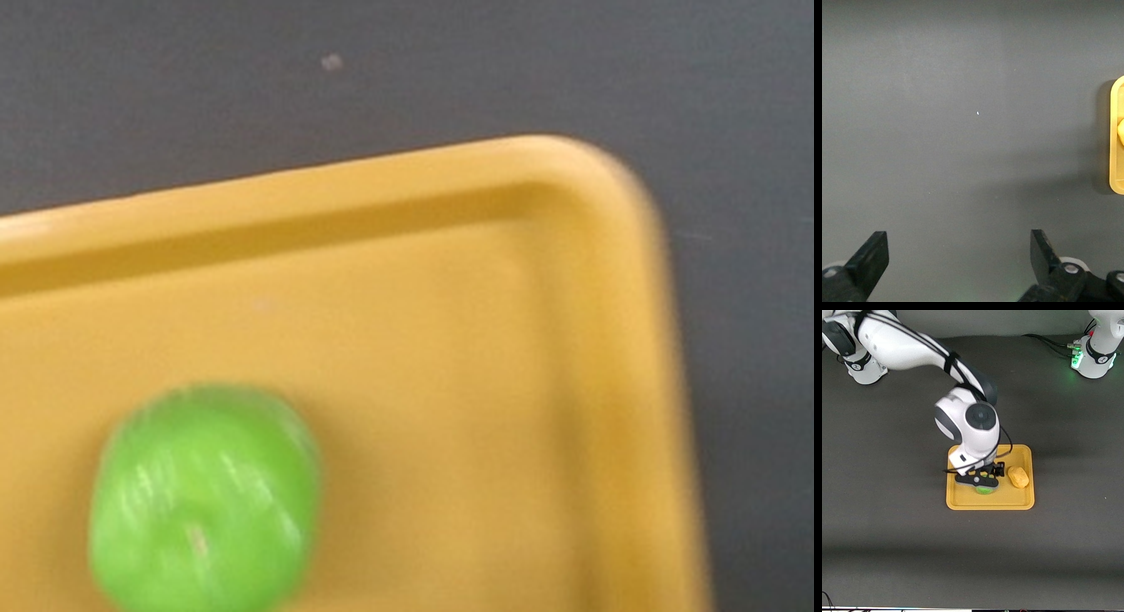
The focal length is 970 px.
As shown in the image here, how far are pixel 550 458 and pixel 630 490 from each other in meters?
0.03

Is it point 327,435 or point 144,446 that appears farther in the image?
point 327,435

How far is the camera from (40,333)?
1.025ft

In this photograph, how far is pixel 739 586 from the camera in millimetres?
361

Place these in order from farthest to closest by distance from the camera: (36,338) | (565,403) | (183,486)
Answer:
(565,403) → (36,338) → (183,486)

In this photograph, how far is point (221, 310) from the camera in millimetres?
323

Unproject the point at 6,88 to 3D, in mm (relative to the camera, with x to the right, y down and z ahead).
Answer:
(-135, -74, 311)

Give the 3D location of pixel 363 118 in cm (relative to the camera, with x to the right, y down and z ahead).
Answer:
(-1.6, -6.4, 33.3)

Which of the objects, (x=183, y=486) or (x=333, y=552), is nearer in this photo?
(x=183, y=486)

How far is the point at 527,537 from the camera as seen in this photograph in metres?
0.34

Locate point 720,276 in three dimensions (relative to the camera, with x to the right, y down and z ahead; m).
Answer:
(0.107, -0.010, 0.356)

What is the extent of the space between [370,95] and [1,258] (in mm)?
135

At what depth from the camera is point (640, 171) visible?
0.35 metres

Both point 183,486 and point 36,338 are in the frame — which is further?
point 36,338

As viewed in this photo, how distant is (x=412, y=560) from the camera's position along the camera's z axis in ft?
1.10

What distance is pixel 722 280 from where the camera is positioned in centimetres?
35.6

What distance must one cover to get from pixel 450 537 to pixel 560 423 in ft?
0.18

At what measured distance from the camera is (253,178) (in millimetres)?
307

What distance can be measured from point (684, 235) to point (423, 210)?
0.10m

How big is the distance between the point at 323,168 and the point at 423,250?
47 millimetres

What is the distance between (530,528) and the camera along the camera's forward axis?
13.51 inches

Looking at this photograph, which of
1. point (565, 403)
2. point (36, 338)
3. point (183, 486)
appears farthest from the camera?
point (565, 403)
